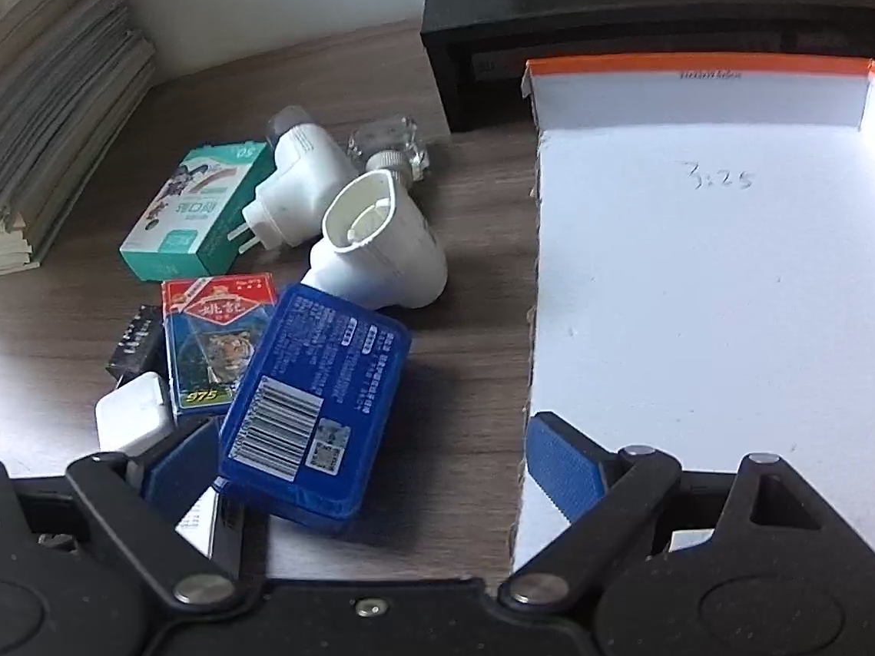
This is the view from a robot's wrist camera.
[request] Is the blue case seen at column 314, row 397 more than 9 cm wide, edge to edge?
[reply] Nope.
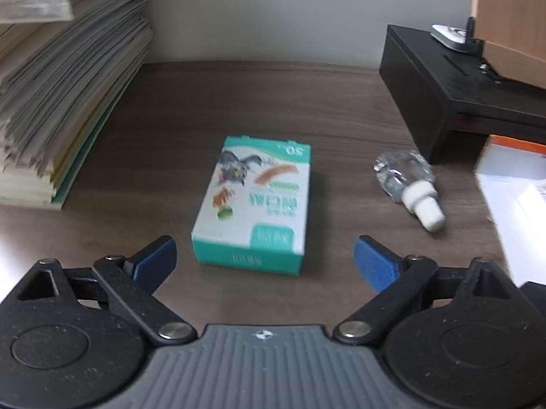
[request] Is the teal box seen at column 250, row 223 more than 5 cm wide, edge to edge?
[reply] Yep.
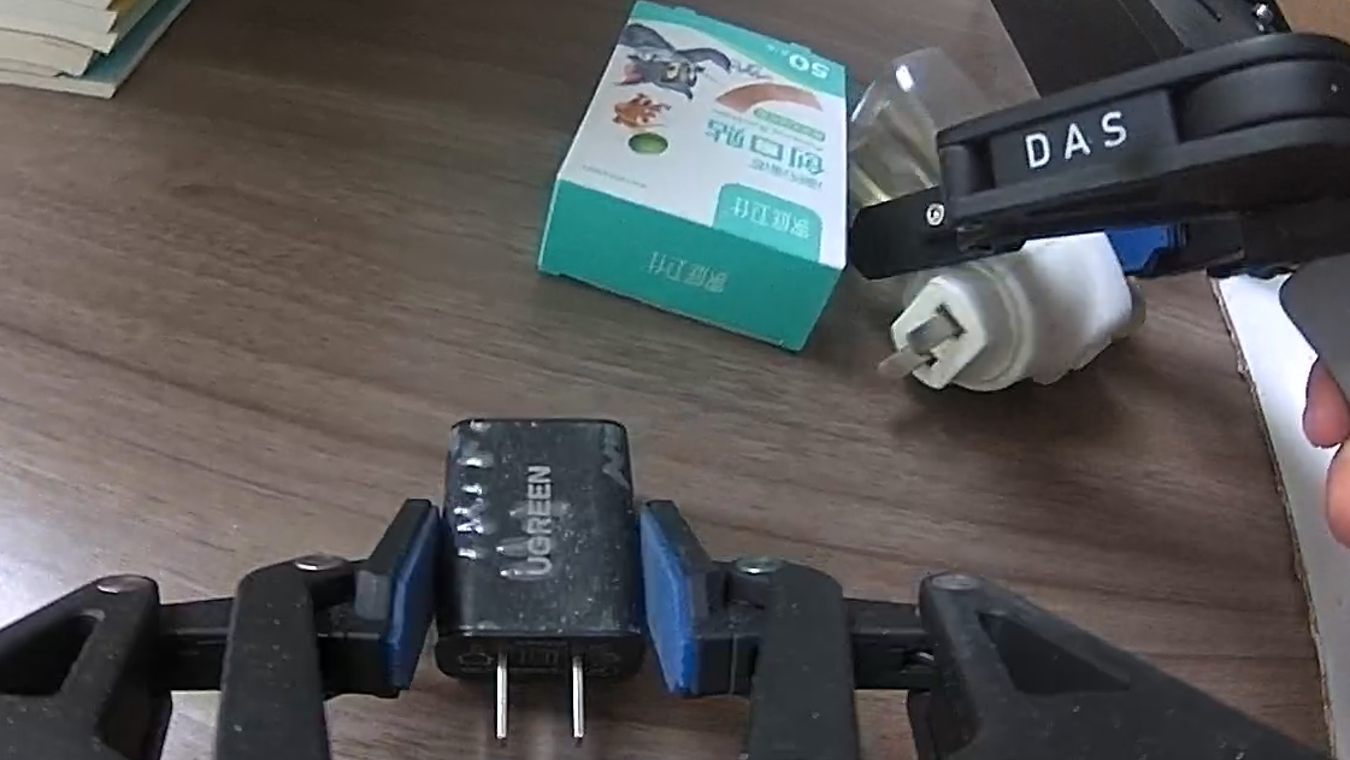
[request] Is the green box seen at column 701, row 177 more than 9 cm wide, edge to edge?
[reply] Nope.
